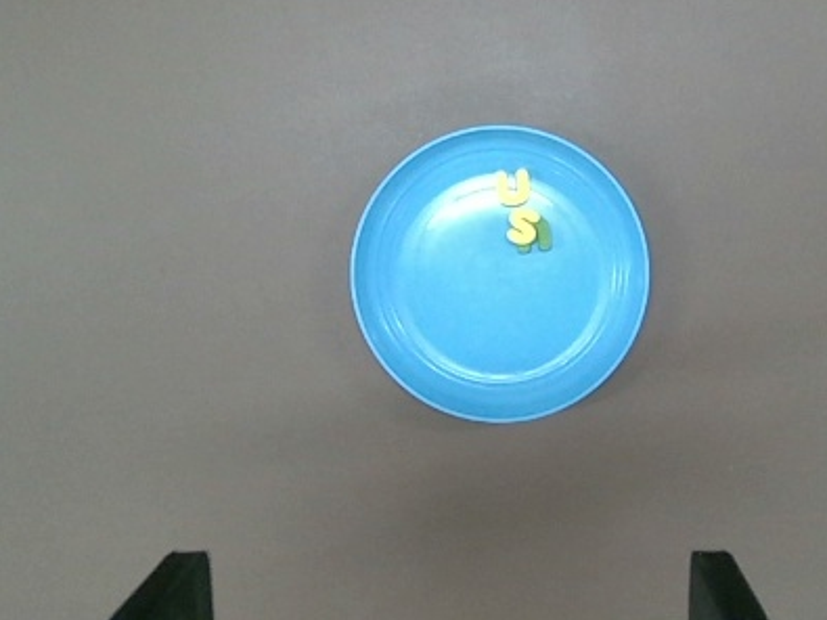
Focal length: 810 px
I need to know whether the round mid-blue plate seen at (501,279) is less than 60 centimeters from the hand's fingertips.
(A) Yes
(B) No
(A) Yes
